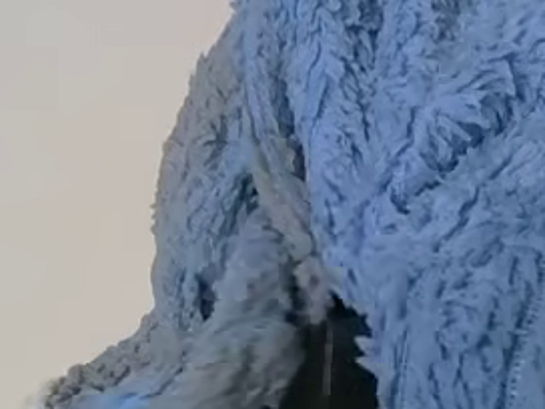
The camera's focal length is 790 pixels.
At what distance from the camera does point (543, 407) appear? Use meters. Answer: Around 0.077 m
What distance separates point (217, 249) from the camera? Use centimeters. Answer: Around 11.8 cm
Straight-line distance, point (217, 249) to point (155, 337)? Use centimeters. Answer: Around 1.7 cm
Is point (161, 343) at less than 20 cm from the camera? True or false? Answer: True
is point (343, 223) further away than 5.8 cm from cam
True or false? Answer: True
